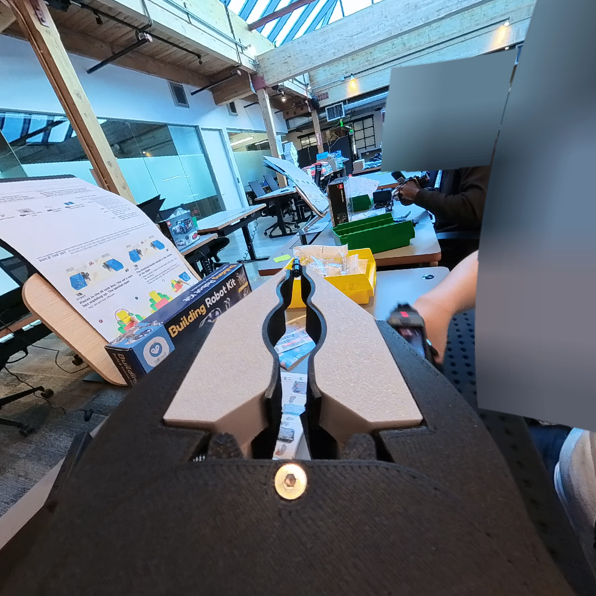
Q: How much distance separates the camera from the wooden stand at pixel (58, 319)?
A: 42 cm.
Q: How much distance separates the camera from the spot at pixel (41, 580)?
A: 4 cm.
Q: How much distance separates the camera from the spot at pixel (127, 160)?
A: 447 cm.
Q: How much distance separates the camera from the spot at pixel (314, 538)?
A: 4 cm.
